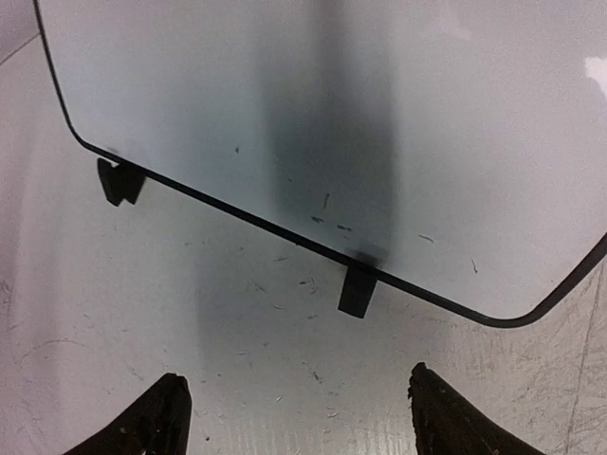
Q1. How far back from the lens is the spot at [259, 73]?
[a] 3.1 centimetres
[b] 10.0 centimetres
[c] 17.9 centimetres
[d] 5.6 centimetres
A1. [b] 10.0 centimetres

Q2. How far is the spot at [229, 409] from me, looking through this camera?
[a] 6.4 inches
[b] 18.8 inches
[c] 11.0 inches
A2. [a] 6.4 inches

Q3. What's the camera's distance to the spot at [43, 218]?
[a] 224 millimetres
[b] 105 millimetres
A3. [a] 224 millimetres

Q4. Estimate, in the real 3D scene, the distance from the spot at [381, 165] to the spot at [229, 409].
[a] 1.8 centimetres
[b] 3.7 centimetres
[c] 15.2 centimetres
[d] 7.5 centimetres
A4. [c] 15.2 centimetres

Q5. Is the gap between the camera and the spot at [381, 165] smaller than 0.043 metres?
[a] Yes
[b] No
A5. [b] No

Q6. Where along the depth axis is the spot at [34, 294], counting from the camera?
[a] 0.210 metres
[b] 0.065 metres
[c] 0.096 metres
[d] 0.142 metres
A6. [a] 0.210 metres

